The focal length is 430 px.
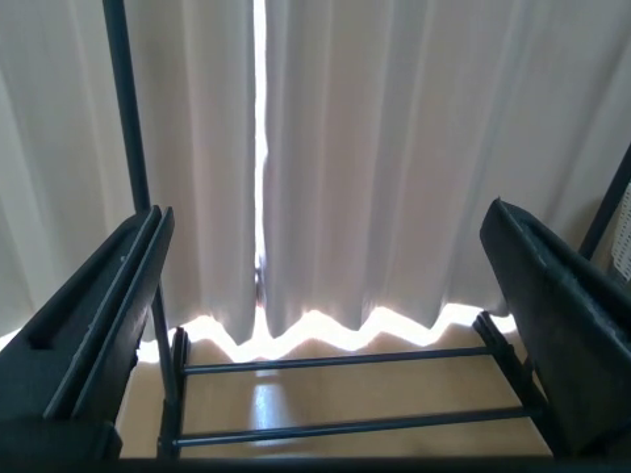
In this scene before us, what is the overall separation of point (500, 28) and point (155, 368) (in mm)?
925

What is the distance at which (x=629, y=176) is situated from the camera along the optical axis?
68.6cm

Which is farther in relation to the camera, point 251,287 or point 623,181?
point 251,287

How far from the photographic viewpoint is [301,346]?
3.284ft

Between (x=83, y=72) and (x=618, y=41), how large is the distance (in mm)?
890

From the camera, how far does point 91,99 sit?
66.9cm

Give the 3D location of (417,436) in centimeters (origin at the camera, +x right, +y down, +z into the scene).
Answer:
(19.9, 39.4, 85.0)

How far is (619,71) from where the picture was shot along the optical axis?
0.785m

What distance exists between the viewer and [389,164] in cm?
82.5

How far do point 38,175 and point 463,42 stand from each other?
29.60 inches

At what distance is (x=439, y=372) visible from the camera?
0.978m

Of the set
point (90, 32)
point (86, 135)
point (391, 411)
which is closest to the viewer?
point (90, 32)

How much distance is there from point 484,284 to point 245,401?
24.27 inches

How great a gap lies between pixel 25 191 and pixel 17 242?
15.6 centimetres

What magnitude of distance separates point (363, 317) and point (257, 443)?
369 mm

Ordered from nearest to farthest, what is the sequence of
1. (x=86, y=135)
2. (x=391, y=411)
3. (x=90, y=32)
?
(x=90, y=32), (x=86, y=135), (x=391, y=411)

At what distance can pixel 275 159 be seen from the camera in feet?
2.489

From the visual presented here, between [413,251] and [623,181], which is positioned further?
[413,251]

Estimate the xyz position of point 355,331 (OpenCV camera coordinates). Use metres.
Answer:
(0.094, 0.226, 1.029)

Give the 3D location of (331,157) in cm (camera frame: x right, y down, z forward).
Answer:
(3.0, -15.0, 80.9)

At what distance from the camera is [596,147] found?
0.868m

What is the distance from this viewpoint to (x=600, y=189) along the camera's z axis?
36.41 inches

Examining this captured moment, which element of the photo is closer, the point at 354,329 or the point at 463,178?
the point at 463,178
